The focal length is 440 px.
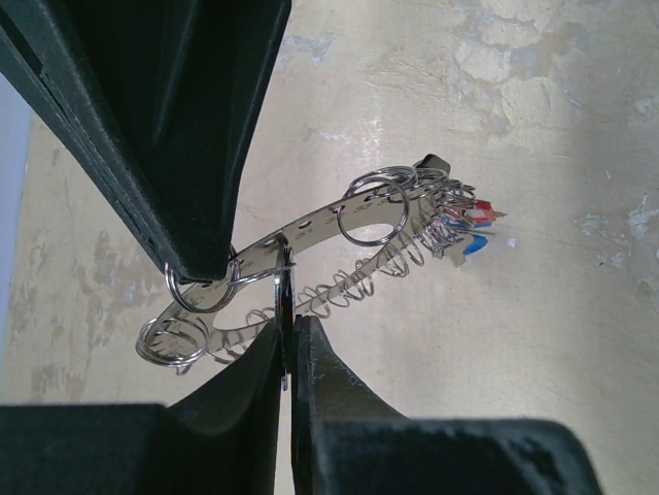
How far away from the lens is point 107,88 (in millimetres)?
92

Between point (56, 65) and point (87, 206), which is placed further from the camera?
point (87, 206)

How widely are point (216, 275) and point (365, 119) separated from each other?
265 mm

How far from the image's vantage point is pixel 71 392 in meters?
0.477

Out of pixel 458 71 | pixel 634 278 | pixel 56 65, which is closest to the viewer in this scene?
pixel 56 65

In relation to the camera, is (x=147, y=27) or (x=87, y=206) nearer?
(x=147, y=27)

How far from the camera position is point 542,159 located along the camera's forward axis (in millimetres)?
286

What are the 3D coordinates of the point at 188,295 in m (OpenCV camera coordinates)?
(-0.046, 0.016, 0.143)

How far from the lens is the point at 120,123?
95mm

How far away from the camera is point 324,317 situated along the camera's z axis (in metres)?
0.343

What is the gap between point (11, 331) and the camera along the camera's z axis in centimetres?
54.9

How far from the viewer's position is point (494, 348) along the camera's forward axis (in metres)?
0.284

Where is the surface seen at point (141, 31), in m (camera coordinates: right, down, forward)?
(-0.042, -0.048, 0.098)

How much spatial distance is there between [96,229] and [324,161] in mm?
294

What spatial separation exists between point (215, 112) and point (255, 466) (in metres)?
0.085

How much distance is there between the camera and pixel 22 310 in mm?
543

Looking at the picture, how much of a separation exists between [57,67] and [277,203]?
291mm
